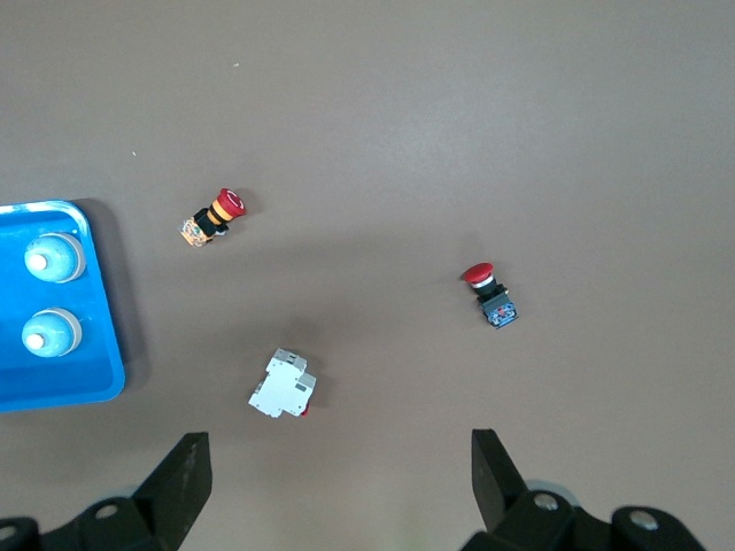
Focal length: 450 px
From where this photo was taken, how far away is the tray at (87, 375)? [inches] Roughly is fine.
24 inches, roughly.
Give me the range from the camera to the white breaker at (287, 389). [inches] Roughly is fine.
22 inches or so.
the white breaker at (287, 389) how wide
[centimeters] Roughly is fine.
Just about 6 centimeters.
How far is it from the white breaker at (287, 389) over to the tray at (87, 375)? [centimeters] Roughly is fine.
approx 28 centimeters
